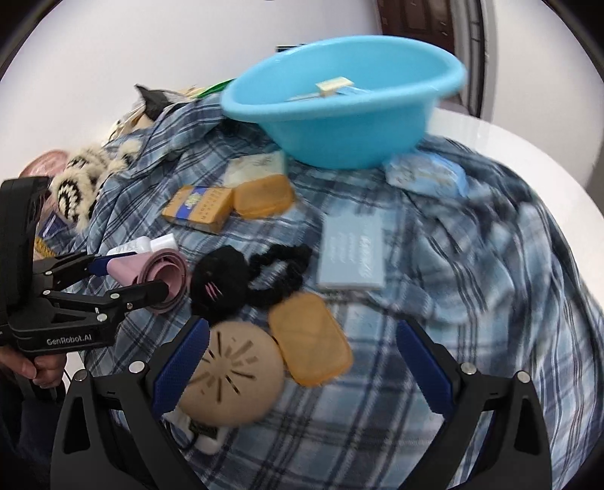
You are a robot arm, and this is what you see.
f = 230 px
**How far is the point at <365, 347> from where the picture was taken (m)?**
0.140 meters

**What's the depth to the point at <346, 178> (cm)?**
25.0 centimeters

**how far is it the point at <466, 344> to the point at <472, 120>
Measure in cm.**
44.4 centimeters

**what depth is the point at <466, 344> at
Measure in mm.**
121 millimeters

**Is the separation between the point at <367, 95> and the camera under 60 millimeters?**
no

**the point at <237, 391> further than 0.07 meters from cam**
yes

